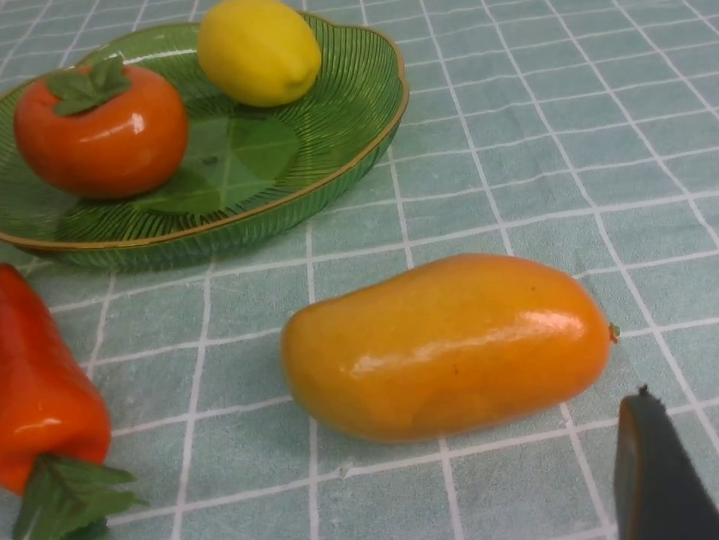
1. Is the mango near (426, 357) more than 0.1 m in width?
No.
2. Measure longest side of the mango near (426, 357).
0.112 m.
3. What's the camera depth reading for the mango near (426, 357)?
0.226 m.
